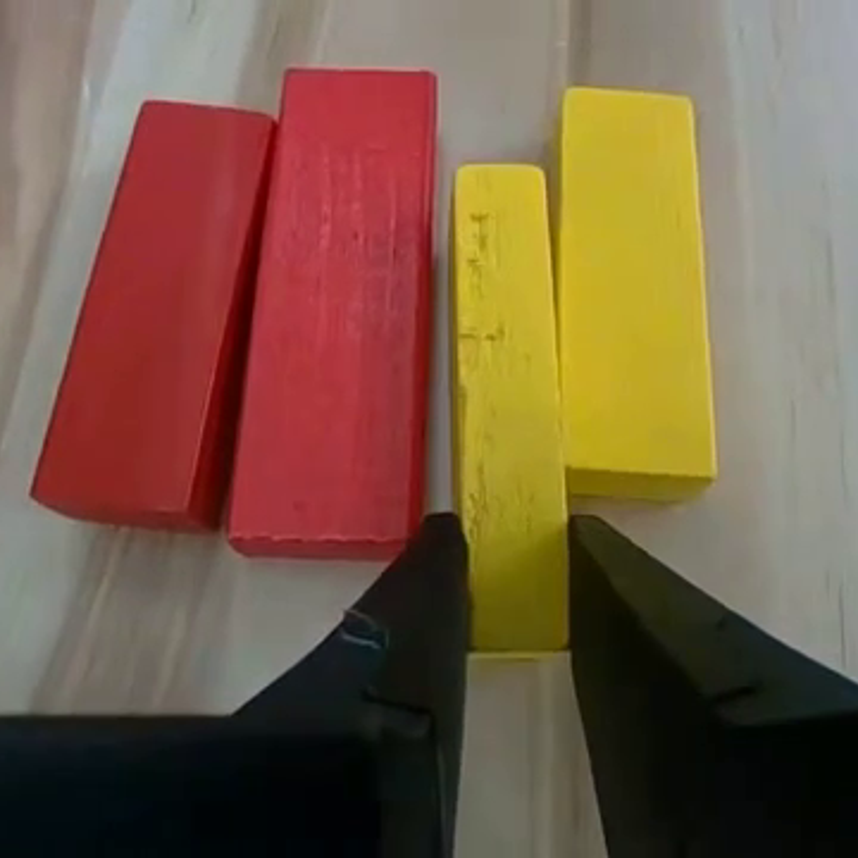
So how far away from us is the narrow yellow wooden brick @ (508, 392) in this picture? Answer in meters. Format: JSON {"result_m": 0.111}
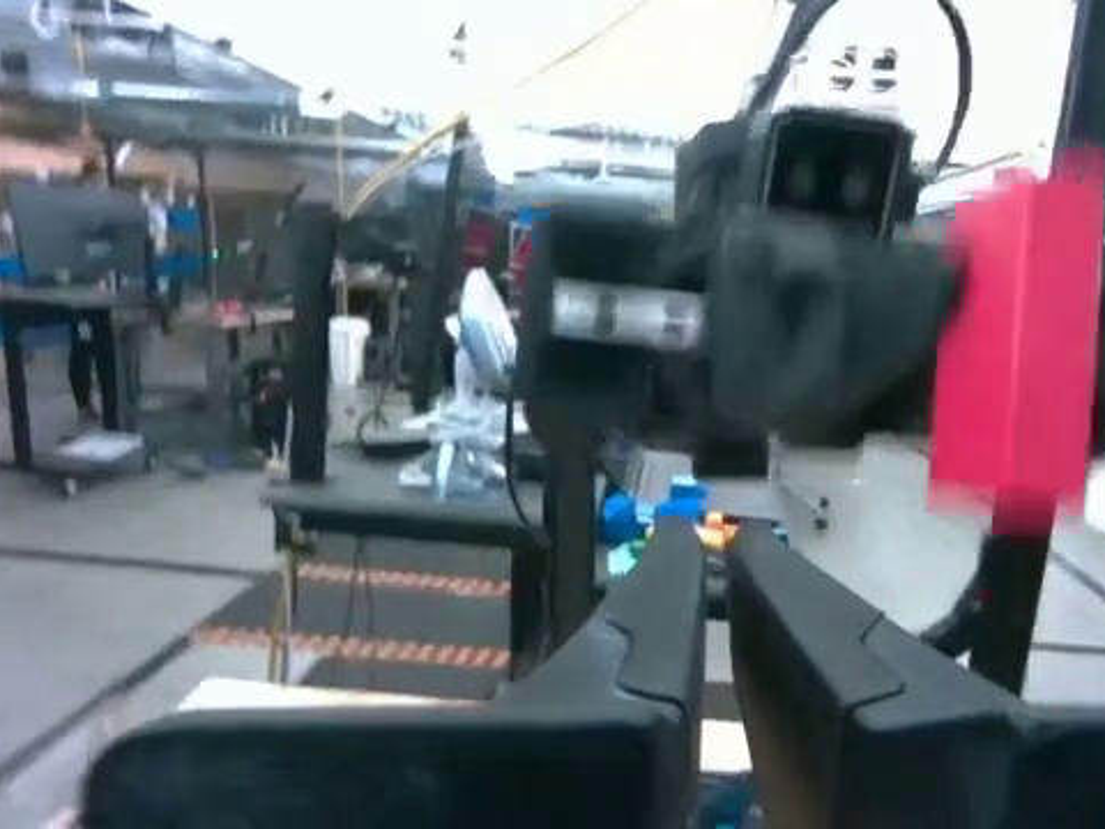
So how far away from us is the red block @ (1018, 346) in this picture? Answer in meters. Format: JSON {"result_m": 0.125}
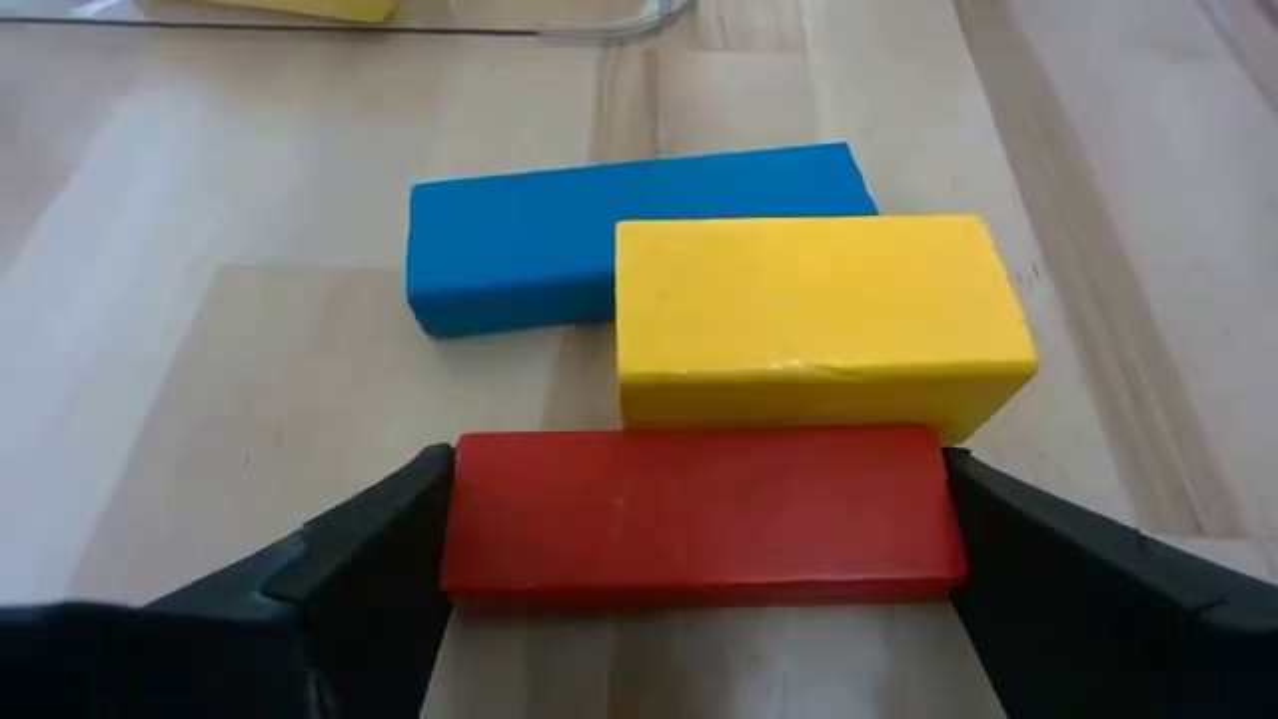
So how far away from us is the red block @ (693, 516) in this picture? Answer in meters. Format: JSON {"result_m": 0.090}
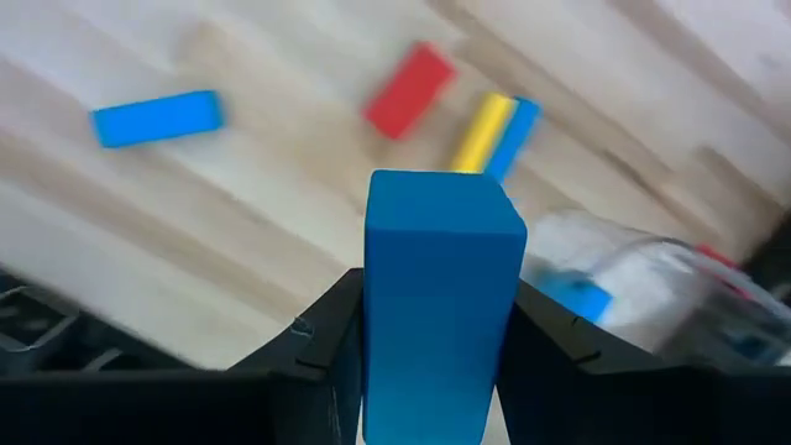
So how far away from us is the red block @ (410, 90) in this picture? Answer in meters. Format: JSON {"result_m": 0.262}
